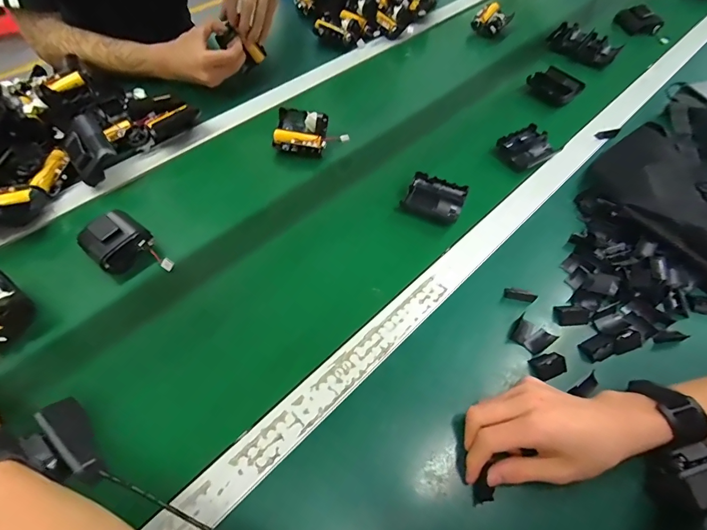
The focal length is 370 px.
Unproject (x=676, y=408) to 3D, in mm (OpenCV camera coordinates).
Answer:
(279, 124, 318)

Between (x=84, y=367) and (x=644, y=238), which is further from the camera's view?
(x=644, y=238)

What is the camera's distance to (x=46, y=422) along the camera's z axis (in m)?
0.29

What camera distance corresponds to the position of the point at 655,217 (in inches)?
17.66

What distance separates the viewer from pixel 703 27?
820 millimetres

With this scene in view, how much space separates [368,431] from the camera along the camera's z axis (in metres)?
0.65

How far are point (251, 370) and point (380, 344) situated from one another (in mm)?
208

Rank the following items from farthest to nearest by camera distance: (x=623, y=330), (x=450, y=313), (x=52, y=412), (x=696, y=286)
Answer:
1. (x=450, y=313)
2. (x=696, y=286)
3. (x=623, y=330)
4. (x=52, y=412)

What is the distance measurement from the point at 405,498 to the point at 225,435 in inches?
13.33

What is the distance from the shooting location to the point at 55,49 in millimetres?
637

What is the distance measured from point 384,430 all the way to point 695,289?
19.34 inches

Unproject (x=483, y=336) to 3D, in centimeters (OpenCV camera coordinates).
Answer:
(22.0, 12.1, 62.2)

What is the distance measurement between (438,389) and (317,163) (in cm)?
44.2

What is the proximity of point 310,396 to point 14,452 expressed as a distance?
0.742ft

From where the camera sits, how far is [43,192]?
1.624 ft

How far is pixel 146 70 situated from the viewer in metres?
0.62

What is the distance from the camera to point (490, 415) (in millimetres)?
328

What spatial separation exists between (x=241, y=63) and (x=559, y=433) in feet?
2.25

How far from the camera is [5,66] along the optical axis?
1.95 meters

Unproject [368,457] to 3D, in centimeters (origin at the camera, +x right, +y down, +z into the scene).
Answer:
(2.5, 33.1, 63.3)

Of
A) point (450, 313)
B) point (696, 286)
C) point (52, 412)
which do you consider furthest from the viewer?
point (450, 313)

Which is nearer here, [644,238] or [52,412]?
[52,412]

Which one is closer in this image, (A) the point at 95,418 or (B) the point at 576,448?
(B) the point at 576,448
